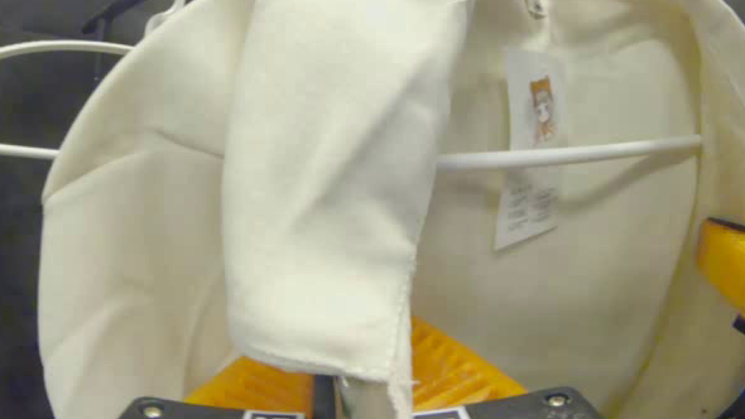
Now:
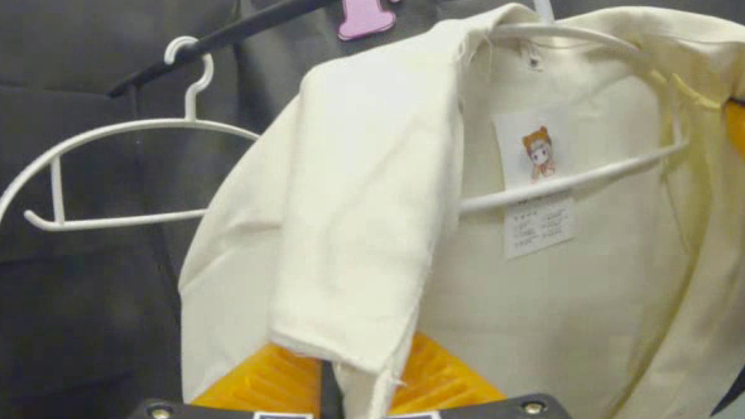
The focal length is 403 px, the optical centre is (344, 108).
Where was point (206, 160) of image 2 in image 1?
hidden
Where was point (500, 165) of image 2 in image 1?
[507, 114]
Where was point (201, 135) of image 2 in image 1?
hidden
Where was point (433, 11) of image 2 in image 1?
out of view
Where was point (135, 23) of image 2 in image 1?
out of view
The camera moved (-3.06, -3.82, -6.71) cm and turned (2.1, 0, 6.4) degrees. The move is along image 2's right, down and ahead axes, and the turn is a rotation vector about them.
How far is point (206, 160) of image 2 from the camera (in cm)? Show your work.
Match in image 1: hidden, so can't triangulate
Depth by eye: about 110.9 cm
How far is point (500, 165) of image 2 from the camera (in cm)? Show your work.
Match in image 1: (507, 114)
Lens distortion: too large to triangulate
Depth by eye: about 22.5 cm
